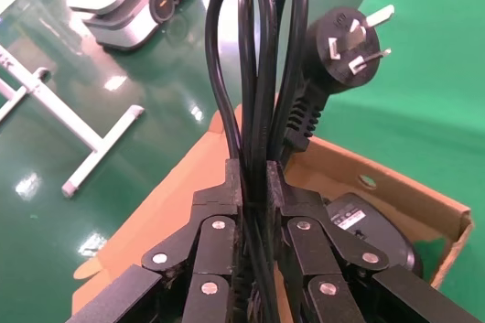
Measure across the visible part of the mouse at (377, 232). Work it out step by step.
Real span ≈ 7.7 cm
Edge pixels: (335, 200), (416, 262)
Span in the image = √((416 − 335)² + (262 − 200)²) = 102 px
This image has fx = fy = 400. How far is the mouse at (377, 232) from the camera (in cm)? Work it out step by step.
Distance from the camera = focal length × real span ÷ span in the image = 400 × 7.7 ÷ 102 = 30.2 cm
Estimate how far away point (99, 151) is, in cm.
161.8
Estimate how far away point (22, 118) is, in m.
2.080
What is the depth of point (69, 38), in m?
2.400
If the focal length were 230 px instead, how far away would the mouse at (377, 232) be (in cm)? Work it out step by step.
Distance from the camera = focal length × real span ÷ span in the image = 230 × 7.7 ÷ 102 = 17.4 cm
